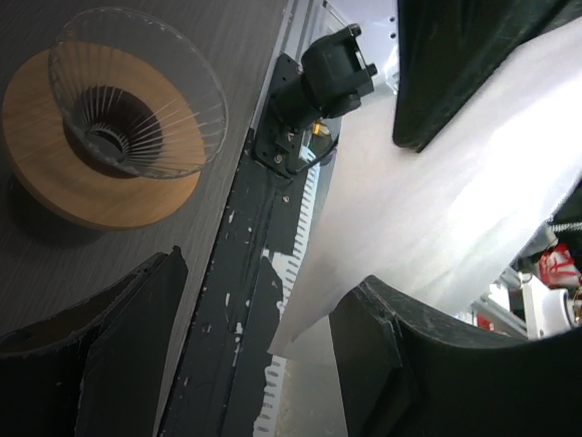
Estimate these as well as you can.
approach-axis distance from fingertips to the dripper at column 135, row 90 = 14 centimeters
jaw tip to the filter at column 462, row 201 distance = 7 centimeters
